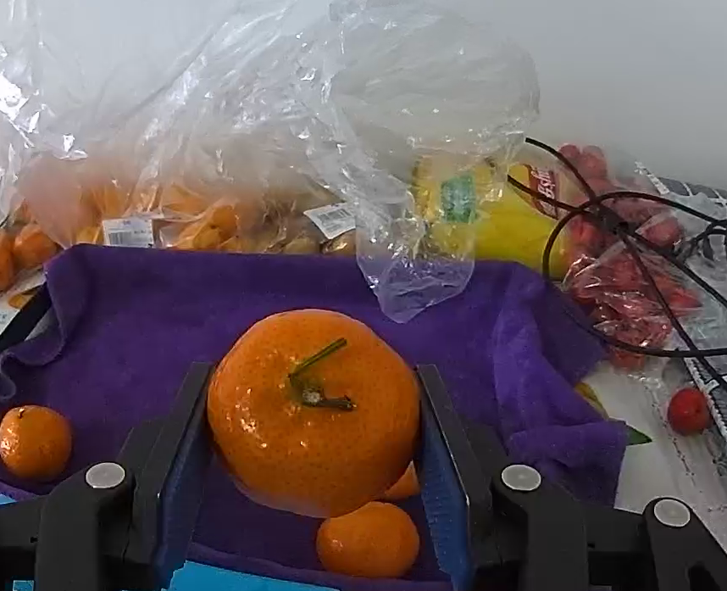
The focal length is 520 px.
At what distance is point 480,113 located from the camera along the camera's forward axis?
23.9 cm

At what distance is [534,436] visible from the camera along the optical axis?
0.22 metres

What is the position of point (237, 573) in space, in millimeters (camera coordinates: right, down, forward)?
(-42, 99, 162)

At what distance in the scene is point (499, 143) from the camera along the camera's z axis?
26.4cm

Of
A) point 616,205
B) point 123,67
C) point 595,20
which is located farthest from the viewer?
point 595,20

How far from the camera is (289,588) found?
0.16 m

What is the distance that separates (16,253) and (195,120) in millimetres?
230

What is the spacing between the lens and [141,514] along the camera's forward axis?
7.0 centimetres

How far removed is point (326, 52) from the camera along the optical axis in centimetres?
17.8

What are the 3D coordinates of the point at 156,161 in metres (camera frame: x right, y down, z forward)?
(-0.136, -0.087, 0.317)

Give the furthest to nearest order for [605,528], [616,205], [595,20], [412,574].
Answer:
1. [595,20]
2. [616,205]
3. [412,574]
4. [605,528]

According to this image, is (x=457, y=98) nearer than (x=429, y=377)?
No

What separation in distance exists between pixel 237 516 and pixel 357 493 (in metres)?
0.17

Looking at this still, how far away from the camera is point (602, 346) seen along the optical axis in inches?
11.52

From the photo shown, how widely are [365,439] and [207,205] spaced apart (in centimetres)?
30.0

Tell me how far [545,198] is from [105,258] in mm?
323

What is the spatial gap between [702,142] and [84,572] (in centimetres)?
55.9

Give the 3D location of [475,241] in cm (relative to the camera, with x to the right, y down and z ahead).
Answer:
(7.4, -3.5, 33.6)

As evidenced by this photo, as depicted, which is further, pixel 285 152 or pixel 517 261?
pixel 517 261

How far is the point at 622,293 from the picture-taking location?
0.30m

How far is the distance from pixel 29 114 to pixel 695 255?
1.344 ft

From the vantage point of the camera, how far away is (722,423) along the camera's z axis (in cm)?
23.9
